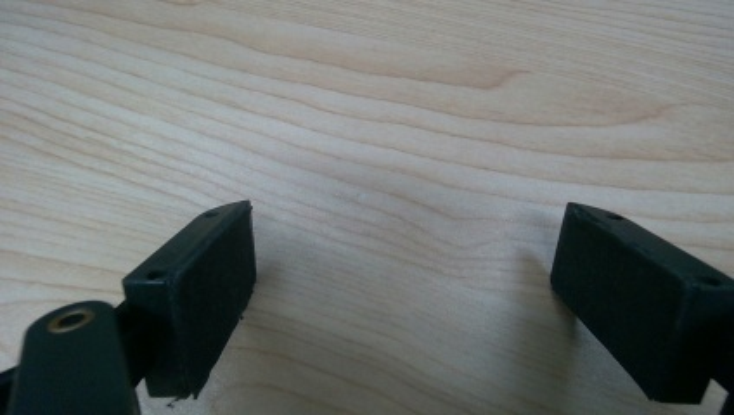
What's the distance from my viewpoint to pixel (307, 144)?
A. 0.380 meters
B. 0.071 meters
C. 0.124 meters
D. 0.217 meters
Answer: C.
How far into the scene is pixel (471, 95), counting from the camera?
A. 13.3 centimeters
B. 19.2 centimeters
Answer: A.
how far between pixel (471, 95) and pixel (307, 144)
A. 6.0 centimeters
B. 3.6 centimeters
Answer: A.
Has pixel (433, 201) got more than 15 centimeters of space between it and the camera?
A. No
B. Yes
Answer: A.
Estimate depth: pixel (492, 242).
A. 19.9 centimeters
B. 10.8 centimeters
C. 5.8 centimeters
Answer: B.
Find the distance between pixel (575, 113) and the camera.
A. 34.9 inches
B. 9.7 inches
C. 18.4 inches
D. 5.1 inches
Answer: D.
